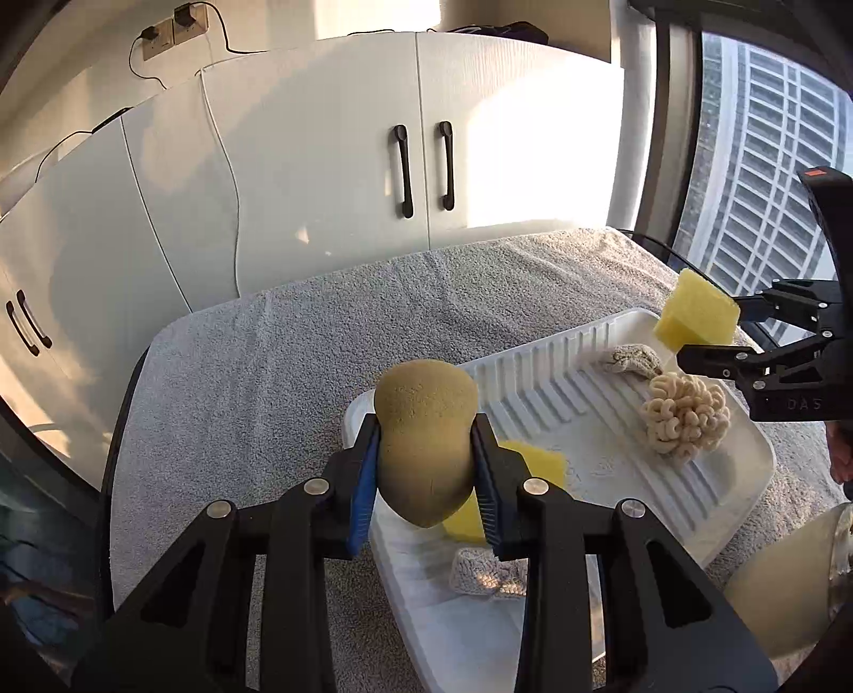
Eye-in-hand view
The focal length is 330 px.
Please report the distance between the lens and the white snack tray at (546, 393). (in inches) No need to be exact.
~9 inches.
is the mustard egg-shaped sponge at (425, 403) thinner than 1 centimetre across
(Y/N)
N.
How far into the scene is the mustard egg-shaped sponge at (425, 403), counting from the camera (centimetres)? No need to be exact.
~10 centimetres.
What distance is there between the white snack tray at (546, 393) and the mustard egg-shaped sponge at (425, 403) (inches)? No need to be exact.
~6 inches.
